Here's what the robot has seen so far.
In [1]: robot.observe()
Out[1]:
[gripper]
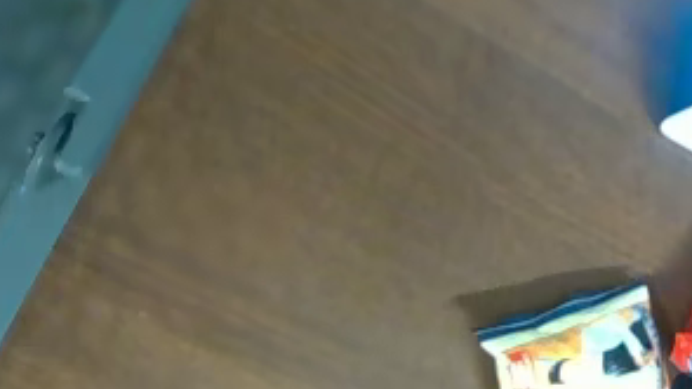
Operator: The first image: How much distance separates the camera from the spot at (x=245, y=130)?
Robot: 19.4 in
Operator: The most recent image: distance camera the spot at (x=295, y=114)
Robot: 19.9 in
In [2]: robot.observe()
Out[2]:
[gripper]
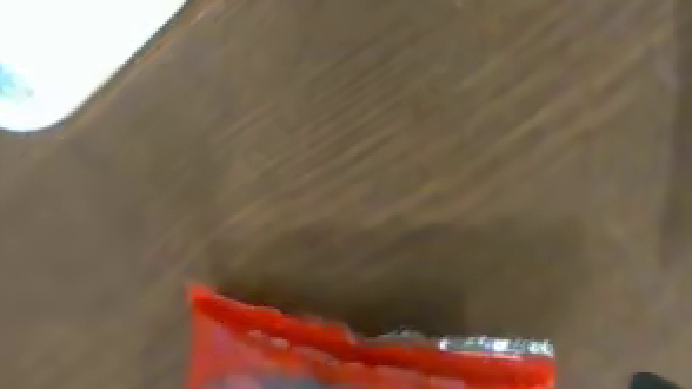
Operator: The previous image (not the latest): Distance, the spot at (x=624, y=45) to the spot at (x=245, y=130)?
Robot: 11.9 in
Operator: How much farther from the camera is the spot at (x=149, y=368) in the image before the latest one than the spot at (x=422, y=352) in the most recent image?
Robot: 9.4 in
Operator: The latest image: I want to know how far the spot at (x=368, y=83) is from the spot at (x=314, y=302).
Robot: 2.8 in
